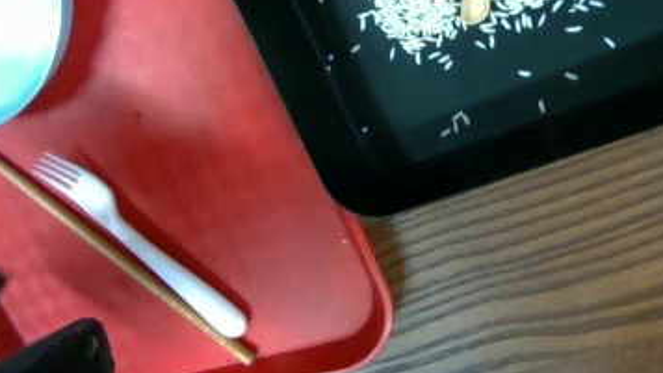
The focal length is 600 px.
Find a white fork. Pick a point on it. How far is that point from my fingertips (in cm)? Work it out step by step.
Where the fingertips would meet: at (398, 351), depth ≈ 9.5 cm
White fork: at (77, 184), depth ≈ 36.0 cm
Forward = object depth - fingertip depth = 36.0 - 9.5 = 26.5 cm
Right of the fingertips ≈ -19.3 cm
Down from the fingertips ≈ -0.2 cm
Total distance = √(forward² + right² + down²) = √(26.5² + (-19.3)² + (-0.2)²) = 32.8 cm
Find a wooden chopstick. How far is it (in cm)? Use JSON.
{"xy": [19, 179], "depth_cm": 37.2}
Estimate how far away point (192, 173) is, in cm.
34.6
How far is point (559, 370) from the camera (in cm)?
33.1
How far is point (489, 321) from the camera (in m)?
0.333
